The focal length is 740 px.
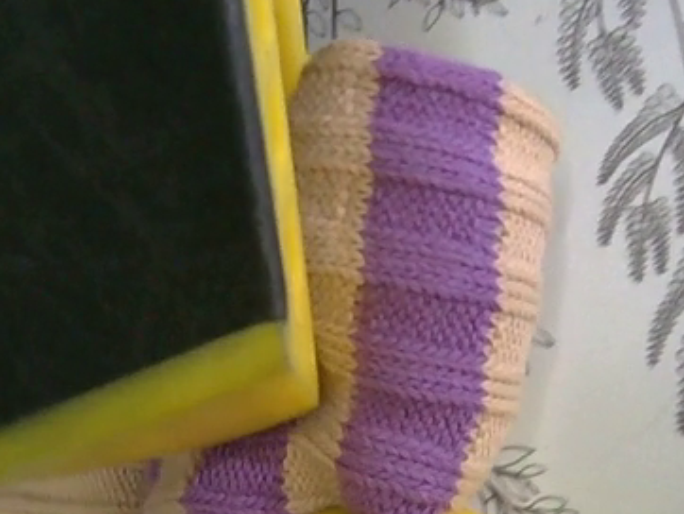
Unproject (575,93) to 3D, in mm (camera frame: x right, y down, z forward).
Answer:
(37, -26, 114)

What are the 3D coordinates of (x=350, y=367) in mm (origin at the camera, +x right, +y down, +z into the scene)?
(1, 13, 86)

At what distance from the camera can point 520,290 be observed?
90mm

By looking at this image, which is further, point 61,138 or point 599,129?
point 599,129

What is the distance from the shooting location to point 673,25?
111mm

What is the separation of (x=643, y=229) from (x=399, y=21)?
0.180 ft

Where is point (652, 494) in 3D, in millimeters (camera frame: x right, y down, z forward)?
(43, 33, 99)

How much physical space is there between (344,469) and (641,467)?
45 millimetres

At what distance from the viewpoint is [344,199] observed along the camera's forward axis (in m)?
0.088

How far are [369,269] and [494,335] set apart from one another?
17 mm

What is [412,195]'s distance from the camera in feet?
0.283

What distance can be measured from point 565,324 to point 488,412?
2.7 cm

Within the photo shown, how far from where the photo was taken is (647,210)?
10.7cm

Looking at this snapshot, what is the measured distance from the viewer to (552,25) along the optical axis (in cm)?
11.8

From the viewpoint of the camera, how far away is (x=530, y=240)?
0.091m

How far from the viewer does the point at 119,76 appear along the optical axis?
43 mm

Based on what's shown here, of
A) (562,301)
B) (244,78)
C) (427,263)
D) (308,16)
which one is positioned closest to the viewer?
(244,78)

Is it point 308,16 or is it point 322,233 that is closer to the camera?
point 322,233

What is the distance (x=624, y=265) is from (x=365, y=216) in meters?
0.044

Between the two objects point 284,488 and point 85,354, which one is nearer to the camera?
point 85,354

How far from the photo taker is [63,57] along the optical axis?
42 mm

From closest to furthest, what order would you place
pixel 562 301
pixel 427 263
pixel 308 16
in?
pixel 427 263 → pixel 562 301 → pixel 308 16

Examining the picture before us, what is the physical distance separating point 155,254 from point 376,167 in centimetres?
4.2
